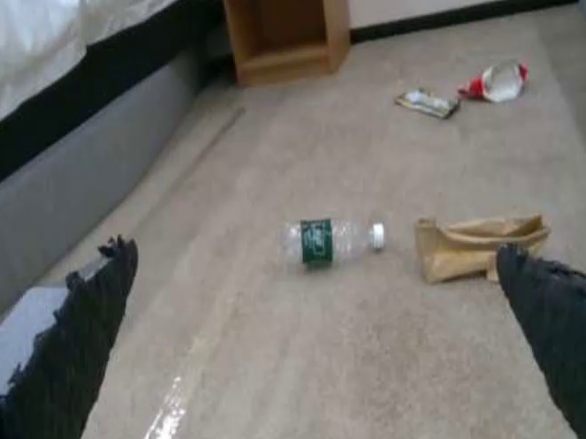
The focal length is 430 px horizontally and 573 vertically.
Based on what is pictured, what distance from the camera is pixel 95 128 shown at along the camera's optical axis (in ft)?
3.647

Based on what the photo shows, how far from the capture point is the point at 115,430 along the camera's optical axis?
59.7cm

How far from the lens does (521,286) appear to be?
0.111 meters

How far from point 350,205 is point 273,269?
0.712ft

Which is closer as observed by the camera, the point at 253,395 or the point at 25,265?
the point at 253,395

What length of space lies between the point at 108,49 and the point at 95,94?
0.111 metres

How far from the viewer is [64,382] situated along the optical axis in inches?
3.29

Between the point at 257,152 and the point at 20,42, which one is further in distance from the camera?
the point at 257,152

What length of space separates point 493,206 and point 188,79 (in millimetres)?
1244

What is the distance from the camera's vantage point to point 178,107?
1.566 metres

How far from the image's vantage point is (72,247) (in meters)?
1.040

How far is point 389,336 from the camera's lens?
62.9cm

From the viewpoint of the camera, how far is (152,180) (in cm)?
125.9

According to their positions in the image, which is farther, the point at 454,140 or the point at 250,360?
the point at 454,140

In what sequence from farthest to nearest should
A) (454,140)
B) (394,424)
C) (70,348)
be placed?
(454,140), (394,424), (70,348)

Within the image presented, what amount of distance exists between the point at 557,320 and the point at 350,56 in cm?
175.6

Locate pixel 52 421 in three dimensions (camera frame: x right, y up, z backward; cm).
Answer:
(-4.6, -2.9, -7.9)

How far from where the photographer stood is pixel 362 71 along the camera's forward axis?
1.581 m

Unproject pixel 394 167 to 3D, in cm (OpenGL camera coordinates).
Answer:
(23.2, 8.9, -100.8)

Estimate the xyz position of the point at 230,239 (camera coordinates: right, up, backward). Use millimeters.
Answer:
(-136, -33, -924)

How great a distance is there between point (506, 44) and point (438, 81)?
12.00 inches

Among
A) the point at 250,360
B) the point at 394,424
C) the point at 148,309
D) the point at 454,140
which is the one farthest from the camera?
the point at 454,140

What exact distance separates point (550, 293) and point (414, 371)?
503 millimetres
